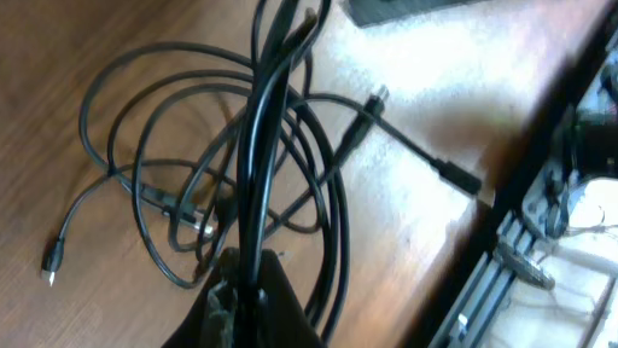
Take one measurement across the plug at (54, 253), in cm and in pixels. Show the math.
Physical size ≈ 2.7 cm
Opposite edges: (45, 278), (61, 239)
Size in pixels = sqrt((61 - 45)^2 + (278 - 239)^2) = 42 px
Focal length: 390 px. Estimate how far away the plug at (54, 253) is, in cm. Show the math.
Depth = focal length * physical size / size in pixels = 390 * 2.7 / 42 = 25.1 cm
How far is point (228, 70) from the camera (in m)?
0.28
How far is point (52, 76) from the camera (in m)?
0.23
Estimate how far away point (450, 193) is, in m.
0.36
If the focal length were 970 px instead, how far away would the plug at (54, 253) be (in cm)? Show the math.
Depth = focal length * physical size / size in pixels = 970 * 2.7 / 42 = 62.4 cm
